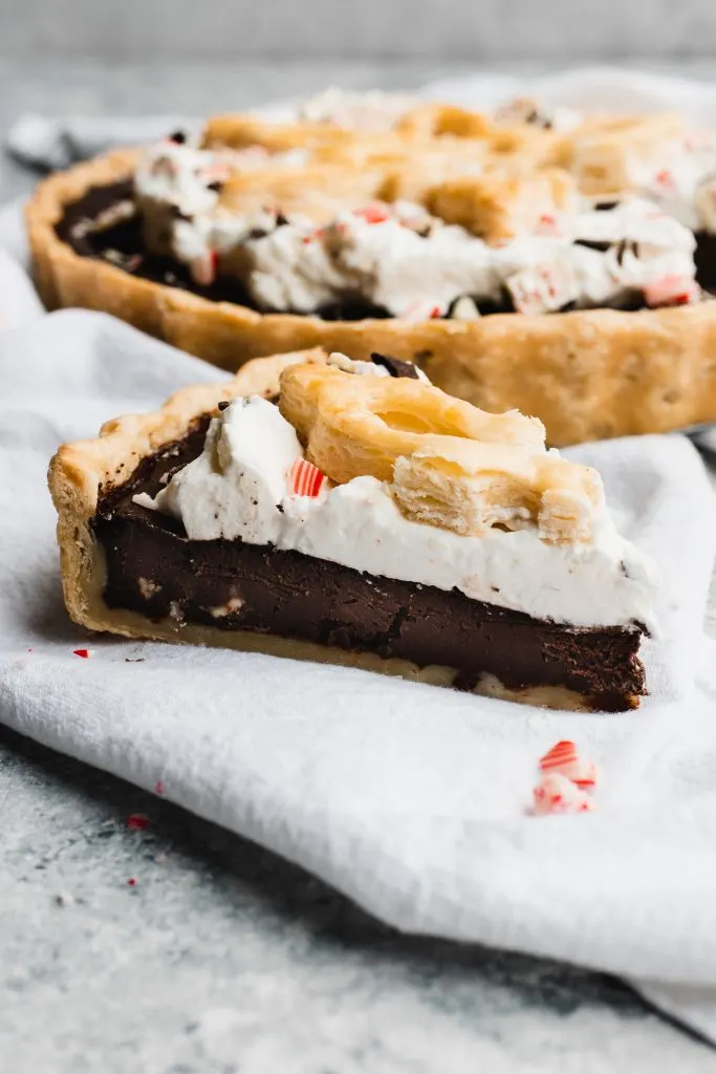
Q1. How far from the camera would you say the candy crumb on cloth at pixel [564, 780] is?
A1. Approx. 34.7 centimeters.

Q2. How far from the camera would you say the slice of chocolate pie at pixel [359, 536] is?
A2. Approx. 38.1 centimeters.

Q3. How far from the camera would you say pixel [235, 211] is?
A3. Approx. 52.0 centimeters.

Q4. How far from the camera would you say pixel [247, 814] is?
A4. Approx. 34.0 centimeters.

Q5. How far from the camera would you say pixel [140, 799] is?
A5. Approx. 35.9 centimeters.

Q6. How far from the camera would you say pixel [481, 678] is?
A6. Approx. 38.7 centimeters.

